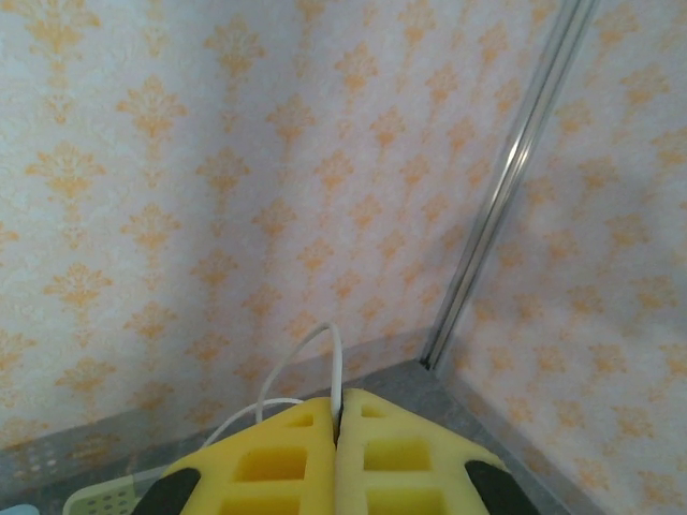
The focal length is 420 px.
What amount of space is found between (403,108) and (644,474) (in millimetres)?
633

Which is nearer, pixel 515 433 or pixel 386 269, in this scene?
pixel 386 269

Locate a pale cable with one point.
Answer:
(337,370)

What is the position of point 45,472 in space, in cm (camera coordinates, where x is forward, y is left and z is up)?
(51.5, 36.0, -26.4)

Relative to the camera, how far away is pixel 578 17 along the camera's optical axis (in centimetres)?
59.5

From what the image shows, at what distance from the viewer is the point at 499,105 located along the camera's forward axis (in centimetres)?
64.0

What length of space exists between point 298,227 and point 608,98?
18.75 inches

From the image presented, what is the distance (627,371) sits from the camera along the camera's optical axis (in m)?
0.62

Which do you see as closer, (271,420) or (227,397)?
(271,420)

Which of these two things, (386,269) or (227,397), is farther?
(386,269)

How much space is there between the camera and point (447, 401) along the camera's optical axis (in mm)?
795

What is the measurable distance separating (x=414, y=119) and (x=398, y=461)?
0.54m

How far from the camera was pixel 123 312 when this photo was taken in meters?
0.47

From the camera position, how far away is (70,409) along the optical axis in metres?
0.49

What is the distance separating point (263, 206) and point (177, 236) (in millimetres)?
103

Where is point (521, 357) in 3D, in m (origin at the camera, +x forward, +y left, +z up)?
(0.755, -0.329, -0.179)

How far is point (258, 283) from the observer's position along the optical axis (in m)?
0.56

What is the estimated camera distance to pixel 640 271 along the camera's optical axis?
23.20 inches
